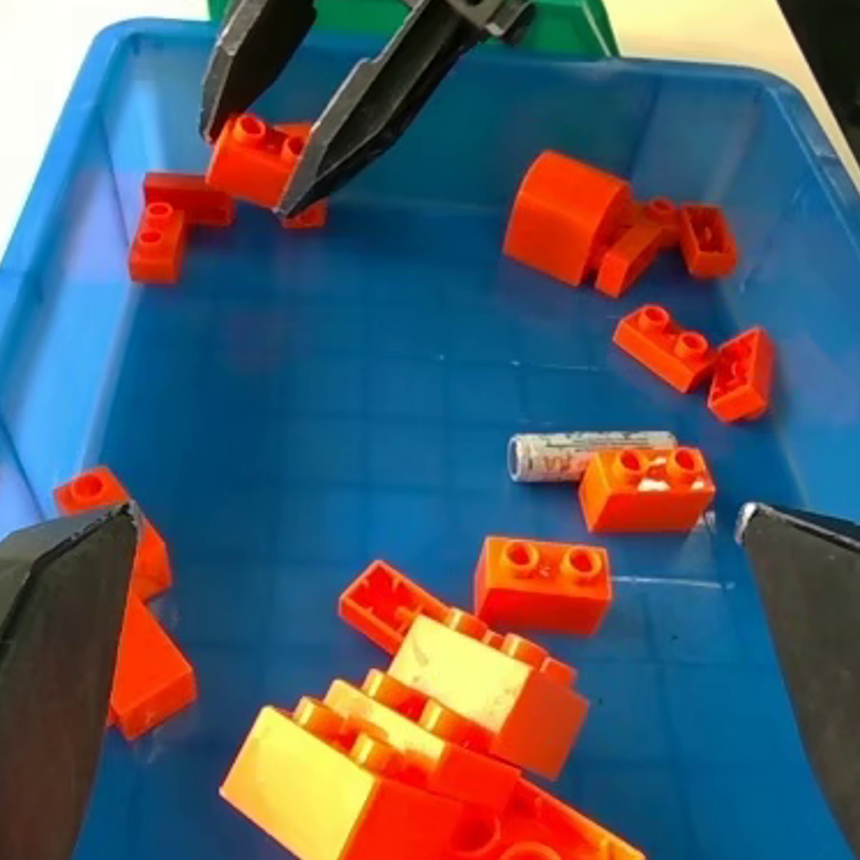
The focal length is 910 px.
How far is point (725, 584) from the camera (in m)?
0.25
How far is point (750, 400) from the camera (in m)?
0.27
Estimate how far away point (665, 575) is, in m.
0.25
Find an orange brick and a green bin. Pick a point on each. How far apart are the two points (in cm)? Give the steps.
Orange brick: pixel (533, 584), depth: about 22.1 cm
Green bin: pixel (563, 3), depth: about 31.3 cm
Difference across the image: about 19.4 cm
Depth difference = 31.3 - 22.1 = 9.2 cm
Straight-line distance = sqrt(difference across the image^2 + depth difference^2) = sqrt(19.4^2 + 9.2^2) = 21.5 cm
